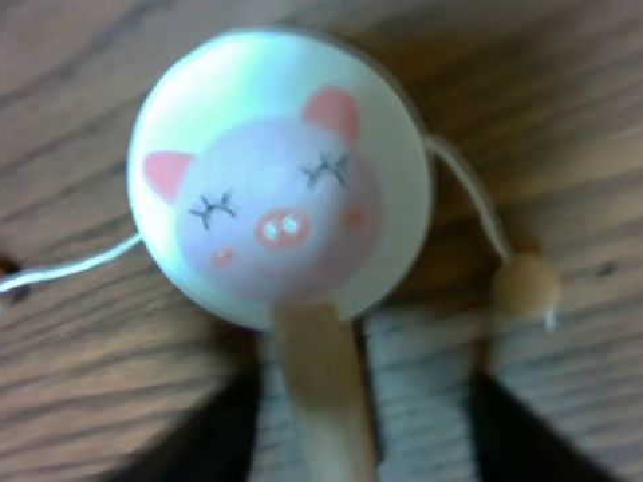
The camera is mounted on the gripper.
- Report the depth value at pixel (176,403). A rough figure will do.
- 4 inches
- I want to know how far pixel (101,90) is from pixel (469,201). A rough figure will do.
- 3 inches
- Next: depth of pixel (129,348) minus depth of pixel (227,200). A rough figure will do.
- 1 inch
